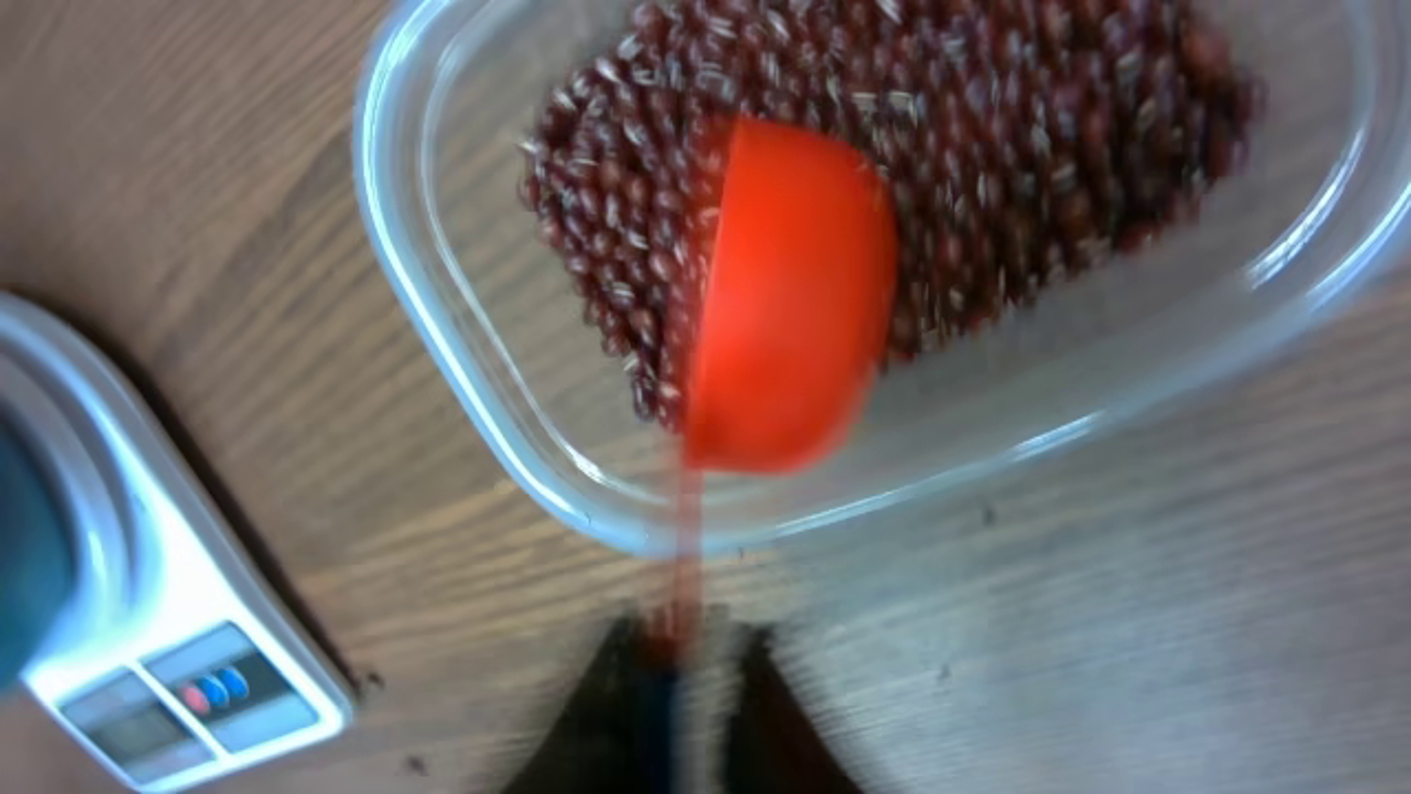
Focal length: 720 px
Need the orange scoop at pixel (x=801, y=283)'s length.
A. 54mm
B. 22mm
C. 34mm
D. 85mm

A.

